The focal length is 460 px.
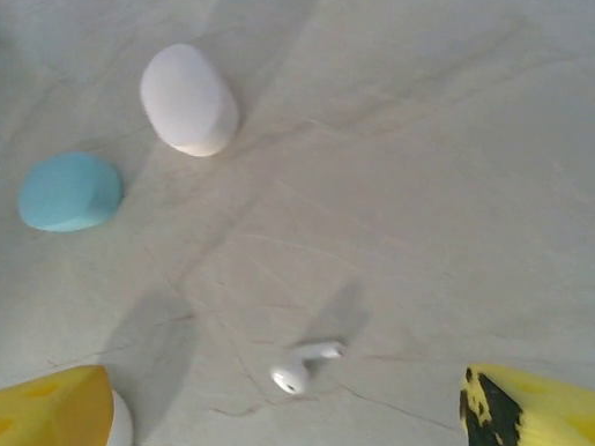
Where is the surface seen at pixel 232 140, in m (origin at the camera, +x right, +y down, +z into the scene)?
(-0.034, -0.043, 0.235)

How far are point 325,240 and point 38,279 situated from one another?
0.603 feet

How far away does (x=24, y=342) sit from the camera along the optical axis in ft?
0.872

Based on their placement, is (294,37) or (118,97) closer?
(294,37)

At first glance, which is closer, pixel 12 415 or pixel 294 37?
pixel 12 415

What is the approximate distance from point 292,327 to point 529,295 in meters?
0.098

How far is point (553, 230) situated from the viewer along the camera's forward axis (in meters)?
0.176

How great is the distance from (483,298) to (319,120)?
108 millimetres

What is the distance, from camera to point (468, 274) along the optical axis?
7.27 inches

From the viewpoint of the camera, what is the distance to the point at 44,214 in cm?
24.5

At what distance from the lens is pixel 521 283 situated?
177 millimetres

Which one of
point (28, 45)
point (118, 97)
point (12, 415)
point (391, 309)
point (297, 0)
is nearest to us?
point (12, 415)

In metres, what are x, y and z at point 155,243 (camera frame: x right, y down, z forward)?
(-0.077, 0.011, 0.243)

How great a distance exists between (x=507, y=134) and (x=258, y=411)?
161 mm

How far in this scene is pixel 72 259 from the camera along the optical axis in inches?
10.35

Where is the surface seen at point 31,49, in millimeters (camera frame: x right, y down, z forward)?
(-189, -124, 310)

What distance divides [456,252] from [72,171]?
198mm

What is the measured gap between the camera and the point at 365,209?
0.204 metres

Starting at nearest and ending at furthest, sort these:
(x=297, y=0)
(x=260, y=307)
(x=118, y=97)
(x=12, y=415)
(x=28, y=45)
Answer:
1. (x=12, y=415)
2. (x=260, y=307)
3. (x=297, y=0)
4. (x=118, y=97)
5. (x=28, y=45)

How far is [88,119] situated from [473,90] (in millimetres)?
222

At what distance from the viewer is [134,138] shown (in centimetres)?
26.1

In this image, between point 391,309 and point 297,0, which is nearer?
point 391,309

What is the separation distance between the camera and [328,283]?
205 millimetres
